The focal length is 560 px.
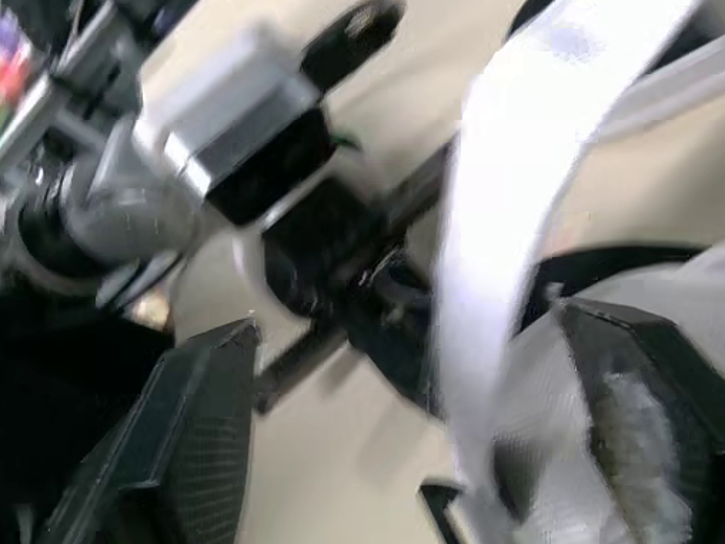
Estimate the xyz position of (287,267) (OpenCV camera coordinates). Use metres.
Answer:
(-0.024, -0.001, 0.184)

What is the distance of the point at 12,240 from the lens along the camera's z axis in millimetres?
280

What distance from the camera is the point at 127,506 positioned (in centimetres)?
6.0

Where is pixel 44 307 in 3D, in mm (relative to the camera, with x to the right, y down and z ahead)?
(-172, 19, 304)

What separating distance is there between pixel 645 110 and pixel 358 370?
0.144 metres

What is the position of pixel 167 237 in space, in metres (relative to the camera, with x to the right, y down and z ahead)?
(-0.091, -0.016, 0.265)

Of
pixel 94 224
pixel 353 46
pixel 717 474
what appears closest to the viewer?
pixel 717 474

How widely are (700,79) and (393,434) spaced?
16.1 centimetres

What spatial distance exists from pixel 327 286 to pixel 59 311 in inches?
8.04

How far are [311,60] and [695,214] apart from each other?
0.401ft

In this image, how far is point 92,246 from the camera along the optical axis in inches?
10.35

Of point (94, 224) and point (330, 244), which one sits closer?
point (330, 244)

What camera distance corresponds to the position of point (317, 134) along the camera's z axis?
0.522 ft

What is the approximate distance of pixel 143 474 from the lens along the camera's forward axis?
0.202ft

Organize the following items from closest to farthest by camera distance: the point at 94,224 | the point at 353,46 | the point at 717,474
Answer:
the point at 717,474
the point at 353,46
the point at 94,224

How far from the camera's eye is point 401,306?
0.605ft

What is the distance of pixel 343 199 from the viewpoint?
18.3 cm

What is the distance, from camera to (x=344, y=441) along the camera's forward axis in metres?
0.218

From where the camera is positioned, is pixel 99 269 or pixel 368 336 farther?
pixel 99 269

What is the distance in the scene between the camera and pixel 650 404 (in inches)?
2.86

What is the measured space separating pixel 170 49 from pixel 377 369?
546mm

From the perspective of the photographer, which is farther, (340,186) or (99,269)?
(99,269)

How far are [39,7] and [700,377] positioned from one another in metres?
1.420
